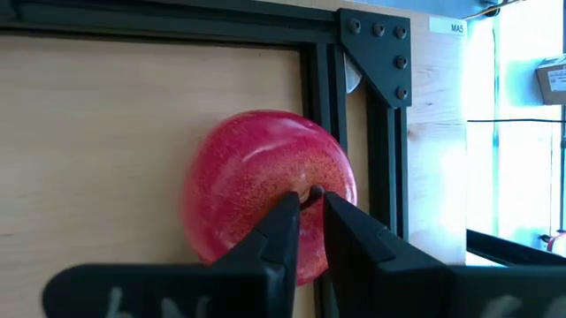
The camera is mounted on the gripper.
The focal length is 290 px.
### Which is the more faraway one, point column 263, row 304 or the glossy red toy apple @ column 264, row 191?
The glossy red toy apple @ column 264, row 191.

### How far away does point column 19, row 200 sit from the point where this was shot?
13.1 cm.

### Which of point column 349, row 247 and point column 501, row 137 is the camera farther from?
Point column 501, row 137.

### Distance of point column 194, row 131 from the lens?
15.8 cm.

